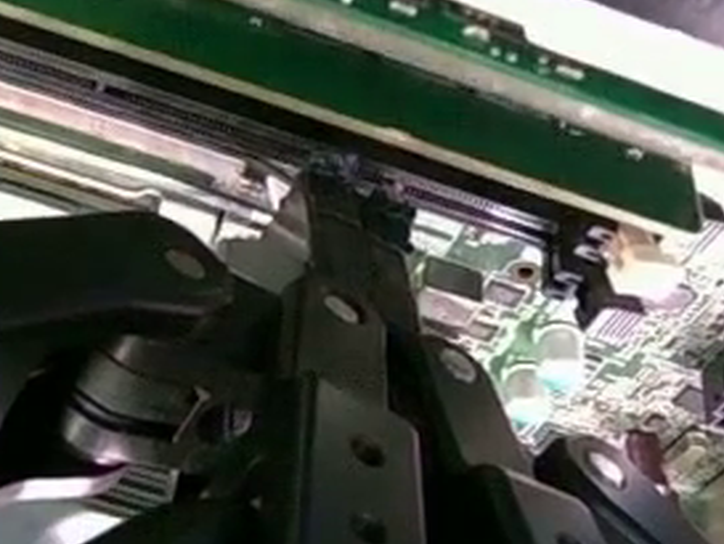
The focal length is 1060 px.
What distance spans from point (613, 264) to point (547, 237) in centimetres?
1.5

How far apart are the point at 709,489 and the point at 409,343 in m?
0.111

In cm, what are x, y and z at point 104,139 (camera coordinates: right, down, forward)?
(-4.0, -2.1, 16.2)

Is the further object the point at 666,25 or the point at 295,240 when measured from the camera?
the point at 295,240

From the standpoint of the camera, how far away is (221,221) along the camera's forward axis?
0.169m

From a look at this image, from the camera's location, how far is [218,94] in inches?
6.00

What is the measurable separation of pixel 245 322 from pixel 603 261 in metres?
0.060

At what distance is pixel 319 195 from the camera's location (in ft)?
0.490

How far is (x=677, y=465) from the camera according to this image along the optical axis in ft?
0.673

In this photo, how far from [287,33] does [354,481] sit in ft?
0.181

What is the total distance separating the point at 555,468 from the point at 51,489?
5.5 centimetres

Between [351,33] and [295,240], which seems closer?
[351,33]

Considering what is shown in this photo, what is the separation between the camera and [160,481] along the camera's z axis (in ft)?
0.359

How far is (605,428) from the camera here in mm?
205

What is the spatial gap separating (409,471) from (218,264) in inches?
1.59

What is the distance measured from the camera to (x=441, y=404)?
11.5cm

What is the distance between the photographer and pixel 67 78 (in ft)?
0.492

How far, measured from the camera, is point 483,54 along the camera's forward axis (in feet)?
0.198

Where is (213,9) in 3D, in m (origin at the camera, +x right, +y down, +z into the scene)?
(-0.017, -0.029, 0.117)

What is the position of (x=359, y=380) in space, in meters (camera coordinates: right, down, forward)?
(0.000, 0.011, 0.107)
